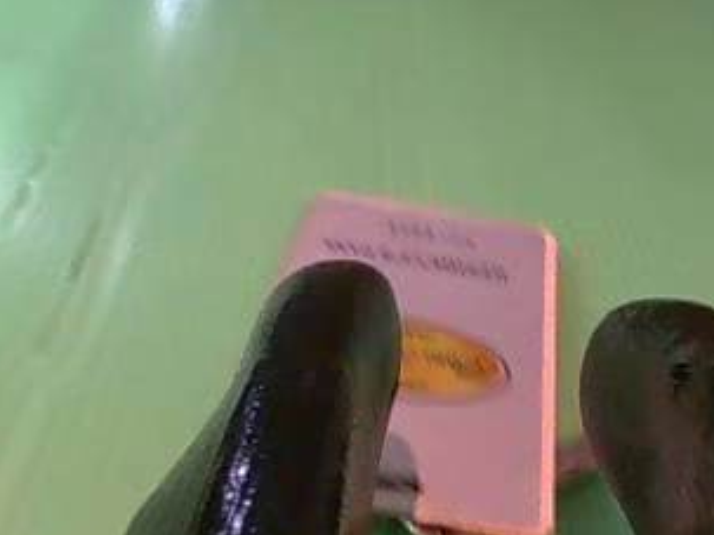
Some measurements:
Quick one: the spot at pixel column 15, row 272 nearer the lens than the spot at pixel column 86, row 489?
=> nope
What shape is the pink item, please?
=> The pink item looks rectangular.
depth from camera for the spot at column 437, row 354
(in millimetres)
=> about 174 mm
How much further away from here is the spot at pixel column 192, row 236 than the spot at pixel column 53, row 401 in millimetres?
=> about 46 mm
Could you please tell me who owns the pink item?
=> Sorry, the photo can't tell me that.
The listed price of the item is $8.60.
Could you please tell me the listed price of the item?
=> It is $8.60.
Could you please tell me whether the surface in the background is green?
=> Yes, it is green.
